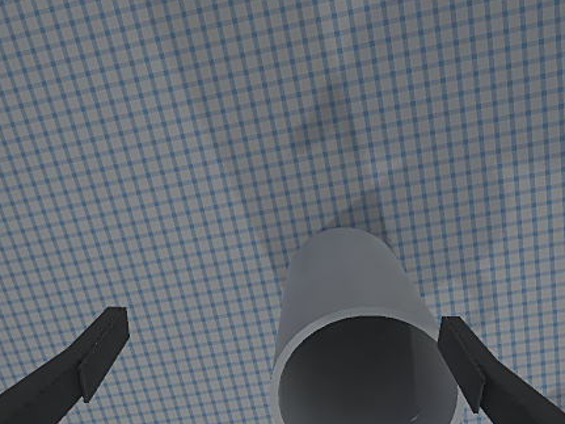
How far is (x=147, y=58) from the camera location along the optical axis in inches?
9.25

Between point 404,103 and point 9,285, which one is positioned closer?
point 404,103

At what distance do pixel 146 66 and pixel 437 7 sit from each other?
148 millimetres

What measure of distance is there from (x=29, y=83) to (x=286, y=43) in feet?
0.448

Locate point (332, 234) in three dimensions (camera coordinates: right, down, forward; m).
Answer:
(0.027, 0.012, 0.234)

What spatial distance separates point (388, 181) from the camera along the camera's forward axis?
0.239 meters

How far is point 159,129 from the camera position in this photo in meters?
0.241

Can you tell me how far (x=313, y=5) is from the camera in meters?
0.225

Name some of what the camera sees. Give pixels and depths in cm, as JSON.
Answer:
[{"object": "mug", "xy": [361, 365], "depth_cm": 21.8}]

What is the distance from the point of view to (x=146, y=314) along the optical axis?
0.263 m

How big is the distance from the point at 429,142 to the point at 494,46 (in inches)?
2.13

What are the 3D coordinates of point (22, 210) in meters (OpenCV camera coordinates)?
(-0.148, 0.000, 0.255)

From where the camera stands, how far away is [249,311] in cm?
25.9

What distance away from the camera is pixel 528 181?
0.235 metres

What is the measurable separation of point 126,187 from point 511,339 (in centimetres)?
23.9

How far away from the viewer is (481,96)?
0.749ft
